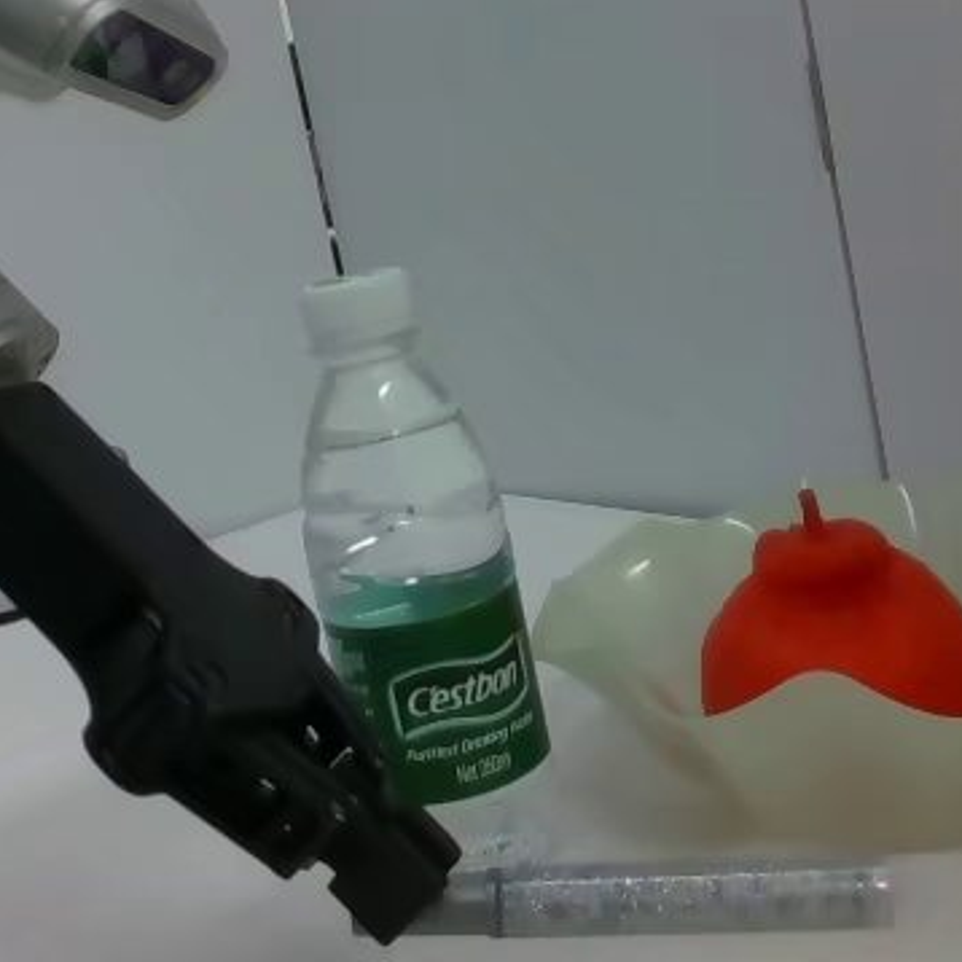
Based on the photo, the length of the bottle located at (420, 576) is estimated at 148mm.
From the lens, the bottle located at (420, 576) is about 451mm away.
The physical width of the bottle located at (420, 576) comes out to 57mm.
